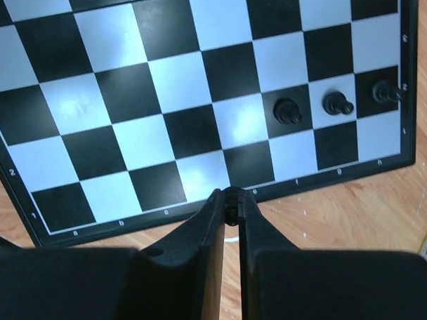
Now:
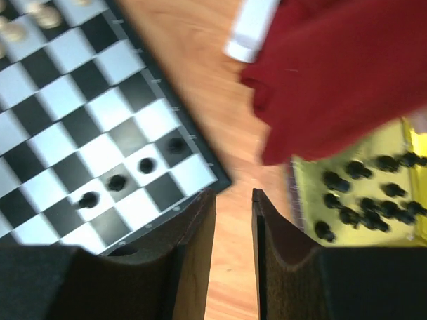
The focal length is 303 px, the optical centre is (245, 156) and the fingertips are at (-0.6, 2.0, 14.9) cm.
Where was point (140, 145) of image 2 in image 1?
[338, 72]
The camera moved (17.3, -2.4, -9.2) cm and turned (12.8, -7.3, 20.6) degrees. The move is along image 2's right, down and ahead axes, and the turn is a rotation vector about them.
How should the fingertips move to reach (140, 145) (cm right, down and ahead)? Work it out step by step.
In image 1: (338, 72)
Lens distortion: small
Corrected for the turn = (338, 72) rotated by (-12.8, 7.3, -20.6) degrees = (352, 105)
Disparity in x = 352 - 140 = 212 px
Pixels from centre = 352 - 245 = 107 px
Depth = (focal length * move right - pixels from centre * move ahead) / disparity = (303 * 17.3 - 107 * (-9.2)) / 212 = (5241.9 - (-984.4)) / 212 = 6226.3 / 212 = 29.4 cm
Right of the camera = (x - centre x) * depth / focal length = (140 - 245) * 29.4 / 303 = -10.2 cm
Down from the camera = (y - centre y) * depth / focal length = (145 - 156) * 29.4 / 303 = -1.1 cm
From the fingertips = (right, down, depth) - fingertips = (-10.2, -1.1, 29.4) - (-0.6, 2.0, 14.9) = (-9.6, -3.1, 14.5) cm
Between the fingers? no
